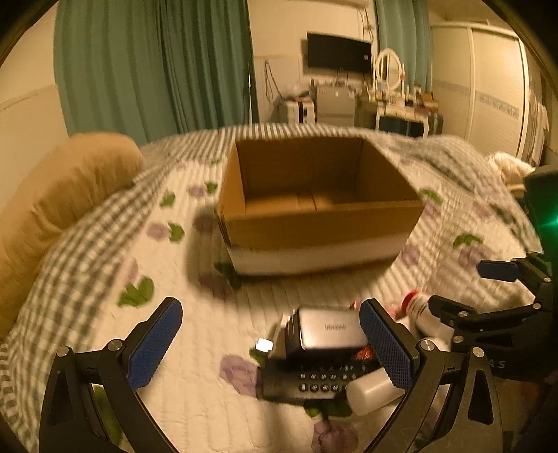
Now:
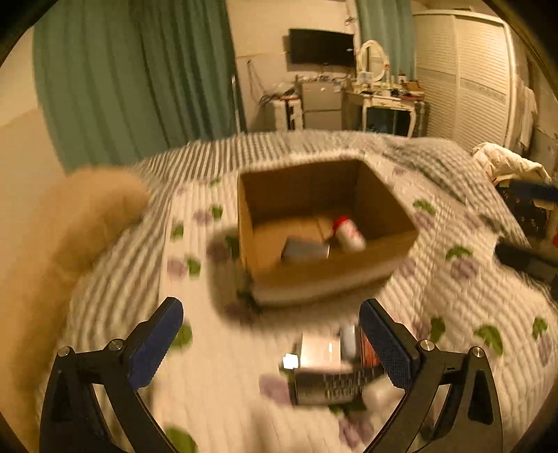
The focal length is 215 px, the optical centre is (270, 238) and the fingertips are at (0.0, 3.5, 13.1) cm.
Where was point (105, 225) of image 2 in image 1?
[96, 182]
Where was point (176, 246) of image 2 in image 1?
[164, 213]
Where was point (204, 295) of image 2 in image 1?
[179, 260]
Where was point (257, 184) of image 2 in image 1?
[253, 154]
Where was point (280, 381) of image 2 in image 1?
[247, 365]
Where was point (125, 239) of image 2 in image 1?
[112, 199]
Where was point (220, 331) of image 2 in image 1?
[187, 299]
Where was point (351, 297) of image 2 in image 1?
[344, 278]
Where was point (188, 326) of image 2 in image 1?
[151, 285]
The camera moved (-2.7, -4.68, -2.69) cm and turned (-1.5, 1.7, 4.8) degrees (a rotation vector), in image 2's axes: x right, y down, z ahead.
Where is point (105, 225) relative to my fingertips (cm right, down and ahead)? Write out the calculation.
Match in image 1: (96, 182)
Lens distortion: too large to triangulate
Estimated depth ≈ 23.7 cm
Right of the camera ≈ -23.3 cm
Down from the camera ≈ -1.8 cm
From the fingertips = (right, down, depth) - fingertips = (-23.3, -1.8, 23.7) - (0.0, 3.5, 13.1) = (-23.3, -5.3, 10.6) cm
Between the fingers? no
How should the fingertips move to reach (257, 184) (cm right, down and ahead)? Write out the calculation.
Match in image 1: (253, 154)
Lens distortion: too large to triangulate
Estimated depth ≈ 34.5 cm
Right of the camera = (x - centre x) × depth / focal length = (257 - 270) × 34.5 / 215 = -2.1 cm
Down from the camera = (y - centre y) × depth / focal length = (184 - 238) × 34.5 / 215 = -8.7 cm
From the fingertips = (right, down, depth) - fingertips = (-2.1, -8.7, 34.5) - (0.0, 3.5, 13.1) = (-2.1, -12.2, 21.4) cm
Between the fingers? no
